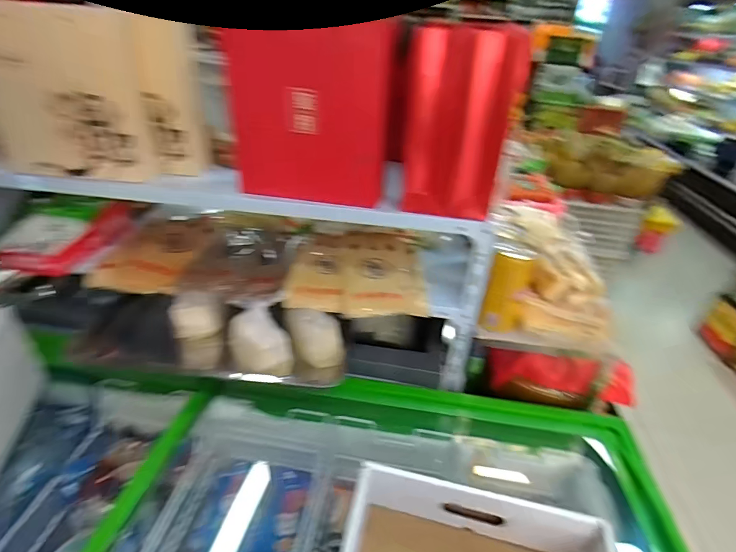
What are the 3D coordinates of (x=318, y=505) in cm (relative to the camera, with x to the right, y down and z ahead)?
(-10.6, 49.0, 85.9)

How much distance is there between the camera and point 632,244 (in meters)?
2.430

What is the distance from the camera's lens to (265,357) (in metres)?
0.839

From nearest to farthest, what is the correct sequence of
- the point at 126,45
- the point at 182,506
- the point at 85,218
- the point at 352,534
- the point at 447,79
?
the point at 352,534
the point at 447,79
the point at 126,45
the point at 182,506
the point at 85,218

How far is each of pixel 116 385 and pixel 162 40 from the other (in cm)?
76.7

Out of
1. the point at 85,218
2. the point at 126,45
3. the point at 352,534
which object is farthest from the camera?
the point at 85,218

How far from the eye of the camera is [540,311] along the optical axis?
84.5cm

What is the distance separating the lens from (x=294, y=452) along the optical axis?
922mm

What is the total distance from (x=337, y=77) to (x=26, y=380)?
80.9cm

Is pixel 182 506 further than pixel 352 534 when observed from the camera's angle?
Yes

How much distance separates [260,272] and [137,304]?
314mm

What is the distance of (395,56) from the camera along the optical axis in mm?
687

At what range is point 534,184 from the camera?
132.1 cm

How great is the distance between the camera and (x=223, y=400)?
2.909 ft

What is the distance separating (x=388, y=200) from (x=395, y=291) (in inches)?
7.56

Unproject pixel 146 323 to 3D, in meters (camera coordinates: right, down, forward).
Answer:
(-0.517, 0.111, 0.940)

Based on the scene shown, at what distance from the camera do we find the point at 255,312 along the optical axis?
85.3 centimetres

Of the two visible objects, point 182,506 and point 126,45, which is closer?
point 126,45

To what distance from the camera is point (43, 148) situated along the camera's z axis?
2.720 feet

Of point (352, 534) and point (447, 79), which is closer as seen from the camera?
point (352, 534)

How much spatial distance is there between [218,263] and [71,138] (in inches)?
14.84

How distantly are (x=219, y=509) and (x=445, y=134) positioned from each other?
0.931 meters

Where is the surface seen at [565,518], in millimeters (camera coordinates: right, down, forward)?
(274, 337, 560)
